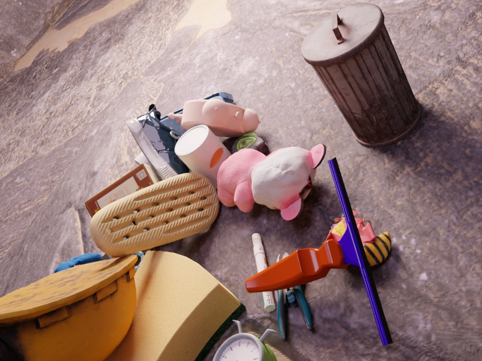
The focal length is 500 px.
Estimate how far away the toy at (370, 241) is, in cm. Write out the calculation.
Edge pixels: (334, 220), (390, 253)
Actual span: about 9.1 cm
Span in the image = sqrt((390 - 334)^2 + (253 - 220)^2) = 65 px
Depth = focal length * actual span / span in the image = 500 * 9.1 / 65 = 70.0 cm
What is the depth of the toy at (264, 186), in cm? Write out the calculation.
Edge pixels: (216, 179), (314, 179)
Actual span: about 16.7 cm
Span in the image = 314 - 216 = 98 px
Depth = focal length * actual span / span in the image = 500 * 16.7 / 98 = 85.2 cm
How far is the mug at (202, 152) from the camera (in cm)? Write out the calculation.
Edge pixels: (176, 143), (216, 186)
Actual span: about 11.6 cm
Span in the image = sqrt((216 - 176)^2 + (186 - 143)^2) = 59 px
Depth = focal length * actual span / span in the image = 500 * 11.6 / 59 = 98.3 cm
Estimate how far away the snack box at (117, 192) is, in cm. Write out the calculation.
Edge pixels: (85, 206), (153, 170)
Actual span: about 14.9 cm
Span in the image = sqrt((153 - 85)^2 + (206 - 170)^2) = 77 px
Depth = focal length * actual span / span in the image = 500 * 14.9 / 77 = 96.8 cm
